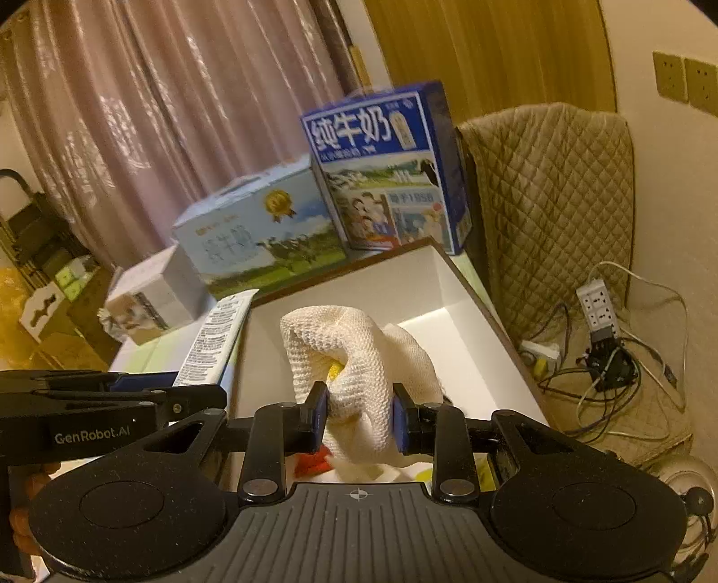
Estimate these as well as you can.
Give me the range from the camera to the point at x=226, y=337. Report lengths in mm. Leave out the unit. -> 208
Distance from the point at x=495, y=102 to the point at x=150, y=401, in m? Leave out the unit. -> 0.670
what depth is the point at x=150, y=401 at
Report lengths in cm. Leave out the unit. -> 13.3
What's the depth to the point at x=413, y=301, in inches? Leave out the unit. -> 17.5
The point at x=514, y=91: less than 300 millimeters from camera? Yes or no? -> no
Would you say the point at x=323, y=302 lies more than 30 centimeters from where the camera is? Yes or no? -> yes
